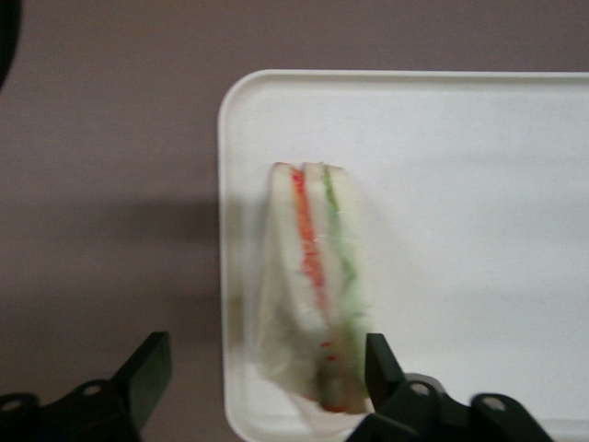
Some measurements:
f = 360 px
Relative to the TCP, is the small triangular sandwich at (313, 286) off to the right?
Yes
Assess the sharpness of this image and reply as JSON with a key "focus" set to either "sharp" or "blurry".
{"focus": "blurry"}
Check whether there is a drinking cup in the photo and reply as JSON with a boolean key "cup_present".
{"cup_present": false}
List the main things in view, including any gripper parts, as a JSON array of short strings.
["sandwich", "white tray", "black gripper fingers", "grey-brown surface"]
